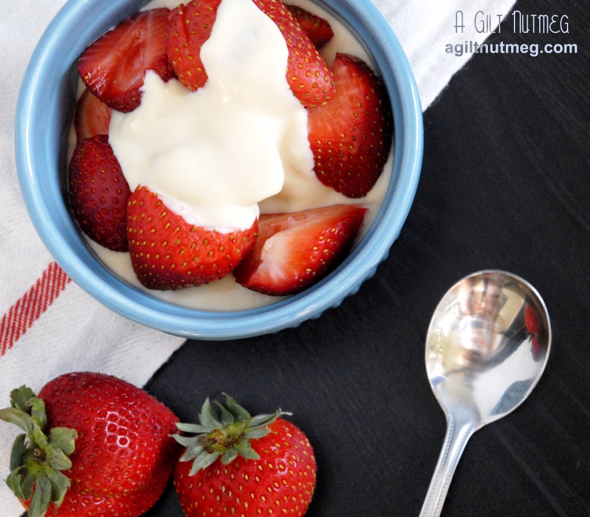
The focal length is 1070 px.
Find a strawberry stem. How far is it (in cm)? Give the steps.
Pixel: (223, 434)
Edge pixels: (180, 456), (290, 414)
Size in pixels = √((290 - 180)² + (456 - 414)²) = 118 px
Real size ≈ 2.8 cm
Depth = focal length × real size / size in pixels = 1070 × 2.8 / 118 = 25.4 cm
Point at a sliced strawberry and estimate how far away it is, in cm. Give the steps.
Pixel: (352, 129)
Edge pixels: (346, 195), (358, 58)
Size in pixels = √((358 - 346)² + (195 - 58)²) = 138 px
Real size ≈ 3.0 cm
Depth = focal length × real size / size in pixels = 1070 × 3.0 / 138 = 23.3 cm
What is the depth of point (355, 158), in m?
0.236
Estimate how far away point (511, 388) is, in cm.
25.9
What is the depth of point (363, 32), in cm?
23.6
